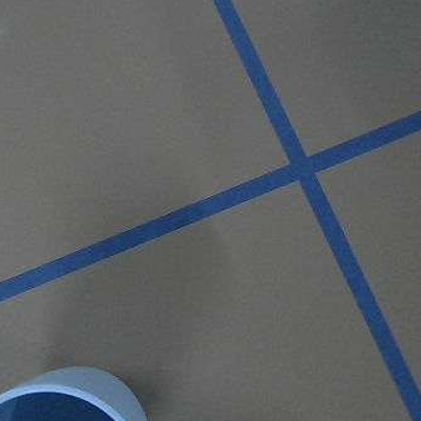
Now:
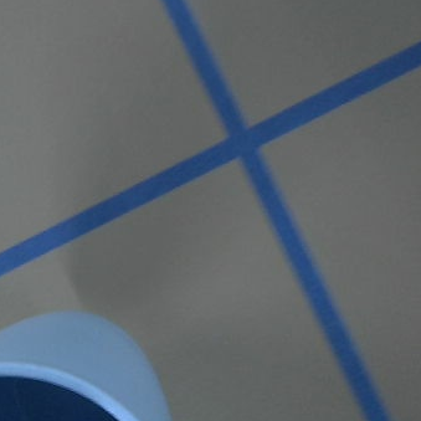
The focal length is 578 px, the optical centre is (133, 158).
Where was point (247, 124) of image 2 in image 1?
[306, 154]
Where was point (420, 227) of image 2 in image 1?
out of view
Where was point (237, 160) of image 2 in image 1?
[297, 183]
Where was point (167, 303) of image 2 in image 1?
[232, 301]
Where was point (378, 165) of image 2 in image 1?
[415, 195]
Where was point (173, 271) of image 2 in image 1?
[239, 274]
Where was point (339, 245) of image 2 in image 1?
[381, 260]
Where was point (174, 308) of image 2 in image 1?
[238, 306]
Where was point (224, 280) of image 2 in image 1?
[282, 284]
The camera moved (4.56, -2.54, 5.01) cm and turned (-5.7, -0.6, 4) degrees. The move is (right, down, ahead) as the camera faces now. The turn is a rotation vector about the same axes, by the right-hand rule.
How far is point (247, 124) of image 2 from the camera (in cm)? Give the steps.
In image 1: (306, 154)
Lens distortion: small
Corrected for the turn = (306, 154) rotated by (5.7, 0.6, -4) degrees = (311, 84)
Parallax in x = 311 − 247 = 64 px
Pixels from centre = 311 − 133 = 178 px
Depth = (focal length × move right − pixels from centre × move ahead) / parallax = (578 × 4.56 − 178 × 5.01) / 64 = (2635.68 − 891.78) / 64 = 1743.9 / 64 = 27.2 cm
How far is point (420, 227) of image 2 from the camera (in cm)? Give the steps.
In image 1: out of view, so can't triangulate
Estimated depth ≈ 26.0 cm
